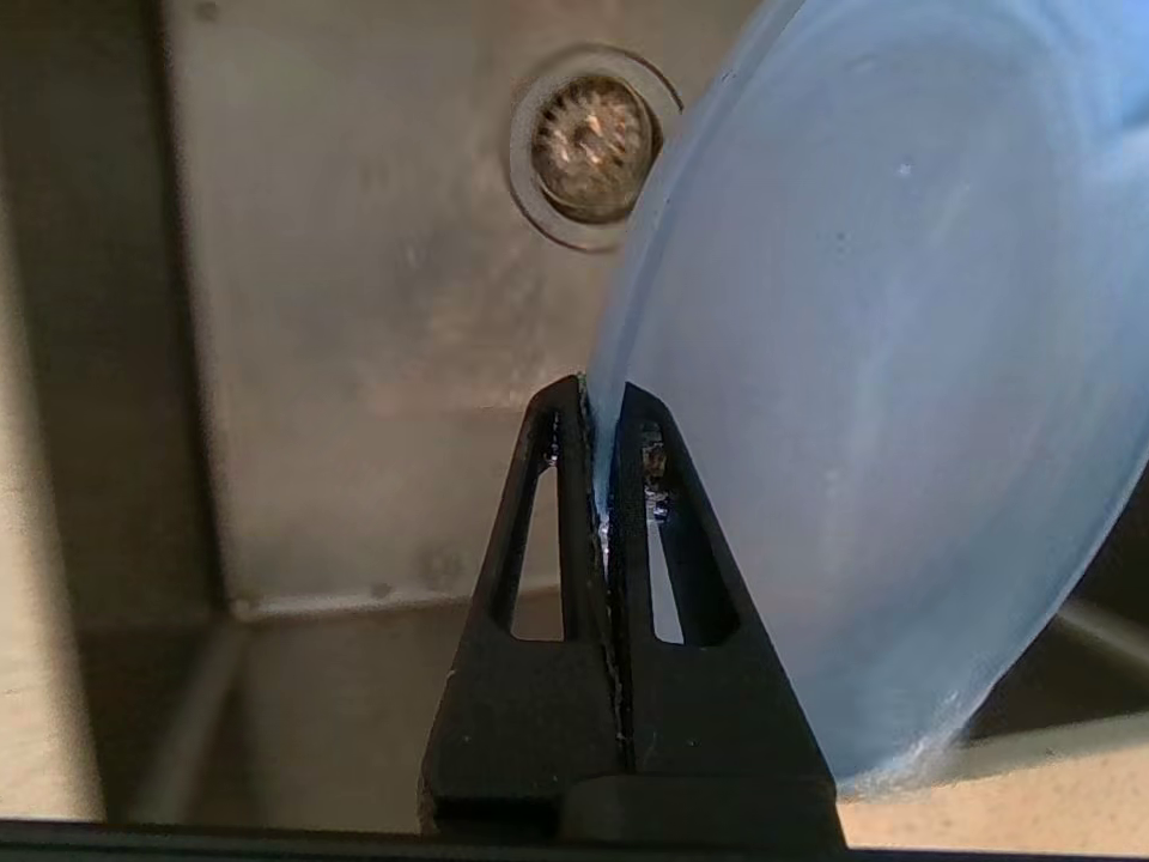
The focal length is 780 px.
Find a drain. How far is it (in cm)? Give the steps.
Pixel: (597, 109)
Edges: (540, 230), (624, 52)
Span in pixels = sqrt((624 - 540)^2 + (230 - 52)^2) = 197 px
Real span ≈ 11.3 cm
Depth = focal length * real span / span in pixels = 780 * 11.3 / 197 = 44.7 cm
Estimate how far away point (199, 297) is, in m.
0.429
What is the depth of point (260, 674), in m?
0.428
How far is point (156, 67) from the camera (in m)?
0.384
